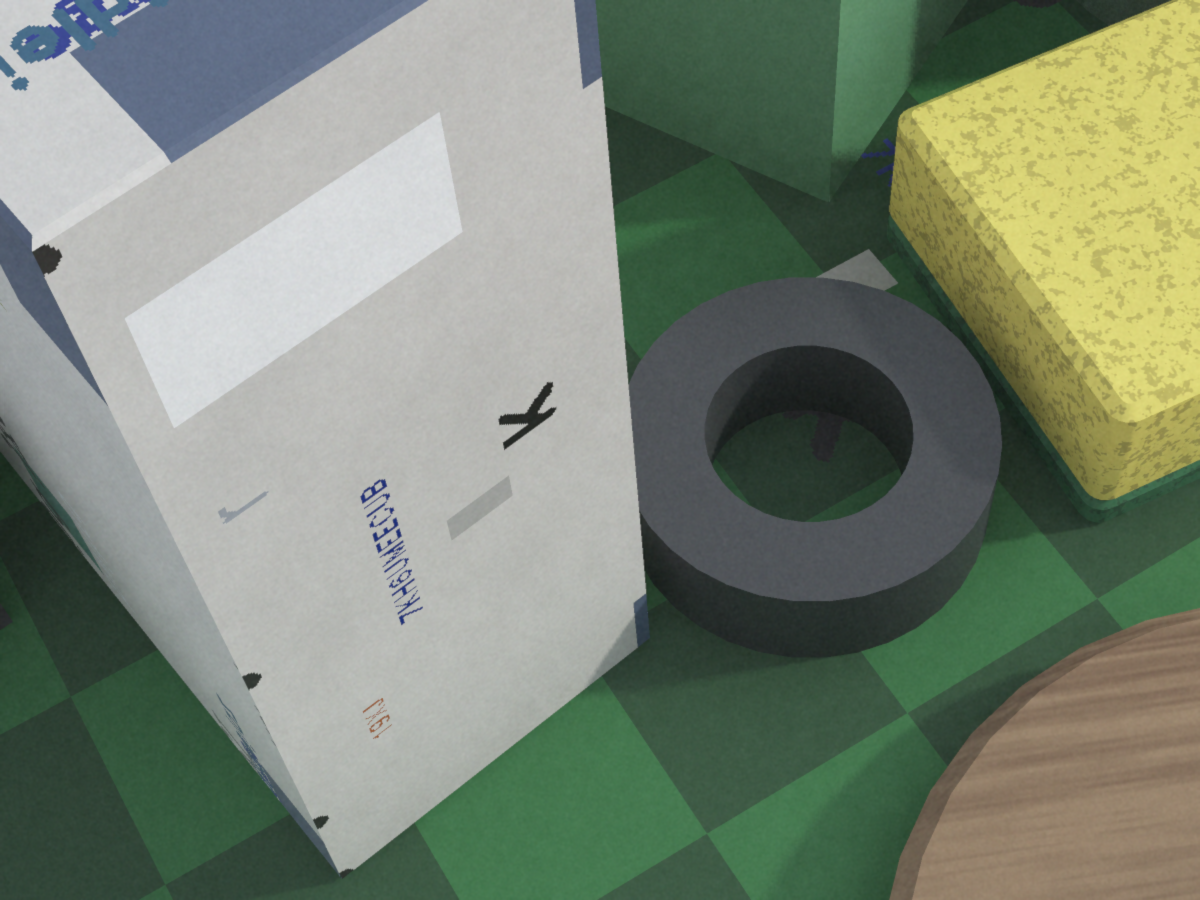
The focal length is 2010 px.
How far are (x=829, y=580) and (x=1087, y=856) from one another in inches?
2.09

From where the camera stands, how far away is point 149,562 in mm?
244

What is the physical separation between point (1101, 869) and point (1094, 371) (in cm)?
7.2

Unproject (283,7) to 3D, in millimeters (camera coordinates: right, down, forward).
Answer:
(-28, -39, 177)

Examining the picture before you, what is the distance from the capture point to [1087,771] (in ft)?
0.929

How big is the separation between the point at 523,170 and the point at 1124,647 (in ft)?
0.440

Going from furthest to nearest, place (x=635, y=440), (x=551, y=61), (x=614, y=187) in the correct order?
(x=614, y=187), (x=635, y=440), (x=551, y=61)

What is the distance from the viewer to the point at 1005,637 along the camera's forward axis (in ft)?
1.018

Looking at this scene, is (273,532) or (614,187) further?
(614,187)

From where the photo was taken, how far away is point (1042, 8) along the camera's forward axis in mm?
377

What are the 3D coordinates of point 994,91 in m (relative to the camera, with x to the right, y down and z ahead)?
(0.064, -0.058, 0.325)

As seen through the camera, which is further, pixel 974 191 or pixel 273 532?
pixel 974 191

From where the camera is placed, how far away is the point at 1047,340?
304 mm

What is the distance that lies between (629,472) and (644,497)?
3.7 cm

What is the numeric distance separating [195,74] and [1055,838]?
167 millimetres

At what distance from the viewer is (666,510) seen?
304 millimetres

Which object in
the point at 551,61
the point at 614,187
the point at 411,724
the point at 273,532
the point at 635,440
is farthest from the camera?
the point at 614,187

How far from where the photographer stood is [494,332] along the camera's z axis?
8.76 inches

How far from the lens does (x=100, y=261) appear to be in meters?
0.172

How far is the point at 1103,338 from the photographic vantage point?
0.980 ft

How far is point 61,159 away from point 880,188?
21.1cm

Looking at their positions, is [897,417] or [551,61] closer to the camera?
[551,61]

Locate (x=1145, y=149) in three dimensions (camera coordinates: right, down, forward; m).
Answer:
(0.086, -0.047, 0.317)
